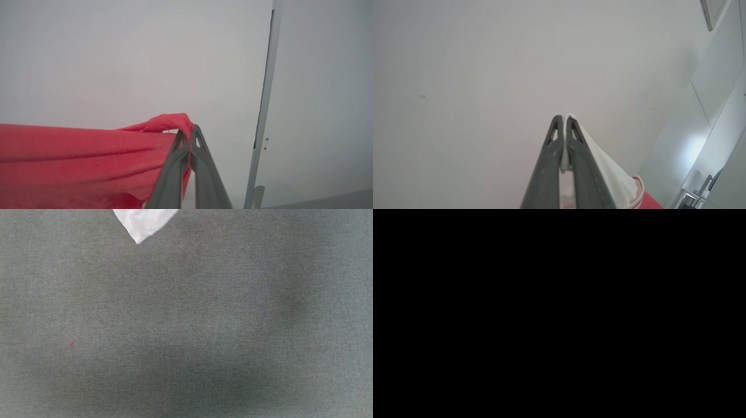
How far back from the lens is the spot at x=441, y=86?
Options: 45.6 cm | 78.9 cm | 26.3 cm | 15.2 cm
26.3 cm
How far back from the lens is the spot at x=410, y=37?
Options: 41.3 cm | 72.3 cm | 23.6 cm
23.6 cm
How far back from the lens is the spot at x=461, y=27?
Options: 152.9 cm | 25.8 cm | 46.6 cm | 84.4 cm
25.8 cm
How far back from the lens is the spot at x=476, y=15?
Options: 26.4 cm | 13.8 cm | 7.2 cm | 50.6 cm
26.4 cm
